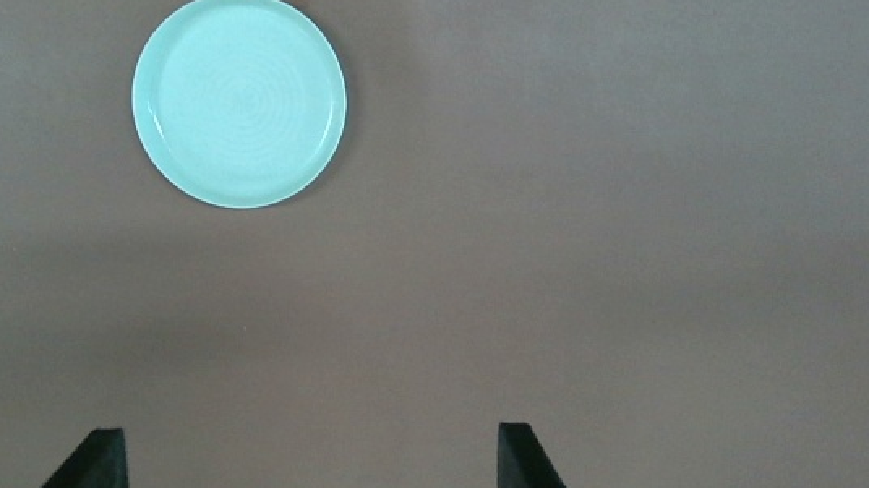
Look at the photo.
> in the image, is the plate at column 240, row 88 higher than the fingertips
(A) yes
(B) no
A
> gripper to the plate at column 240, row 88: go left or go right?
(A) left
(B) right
A
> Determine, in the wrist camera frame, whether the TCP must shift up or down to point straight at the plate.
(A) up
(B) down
A
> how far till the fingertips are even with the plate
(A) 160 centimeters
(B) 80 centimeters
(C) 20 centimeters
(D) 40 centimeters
D
